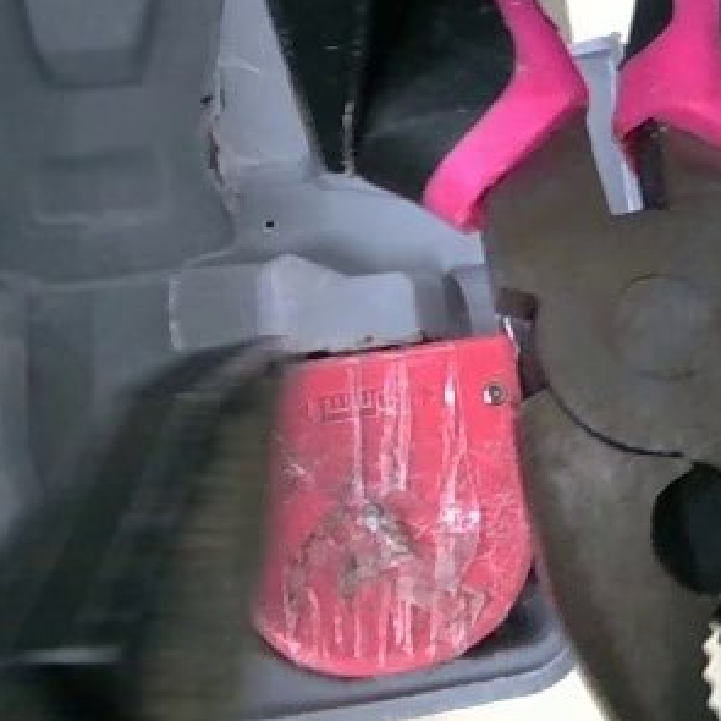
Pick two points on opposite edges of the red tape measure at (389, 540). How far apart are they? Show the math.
Physical span: about 6.0 cm
Edge pixels: (375, 350), (400, 674)
Span in pixels = sqrt((400 - 375)^2 + (674 - 350)^2) = 325 px
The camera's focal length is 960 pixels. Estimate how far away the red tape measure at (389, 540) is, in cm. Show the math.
Distance = focal length * physical span / span in pixels = 960 * 6.0 / 325 = 17.7 cm
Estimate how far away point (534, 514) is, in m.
0.082
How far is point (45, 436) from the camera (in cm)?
17.9
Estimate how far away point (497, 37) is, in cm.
8.3
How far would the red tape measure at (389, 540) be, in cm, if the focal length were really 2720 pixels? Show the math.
Distance = focal length * physical span / span in pixels = 2720 * 6.0 / 325 = 50.2 cm
